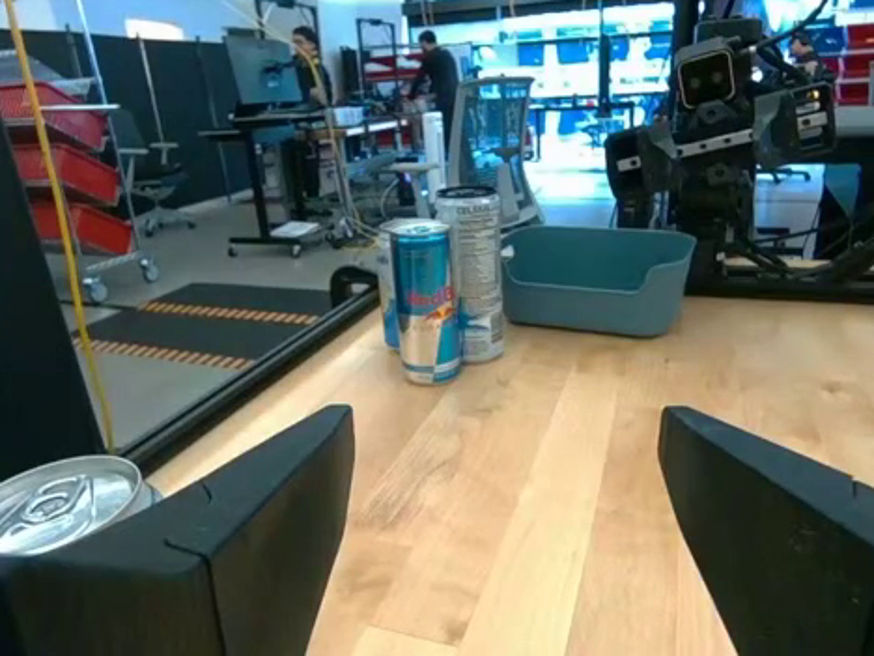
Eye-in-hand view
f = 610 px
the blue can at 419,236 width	0.056 meters.
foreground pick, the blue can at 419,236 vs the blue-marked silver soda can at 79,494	The blue-marked silver soda can.
